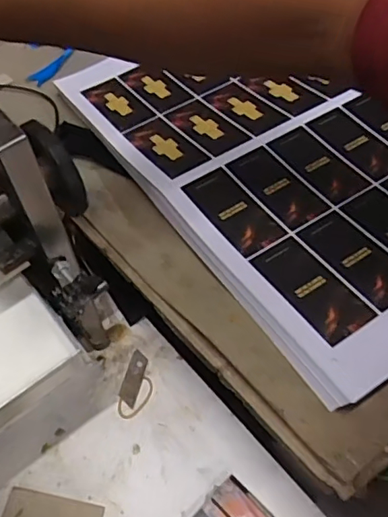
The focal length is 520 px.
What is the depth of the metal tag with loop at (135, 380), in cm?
47.4
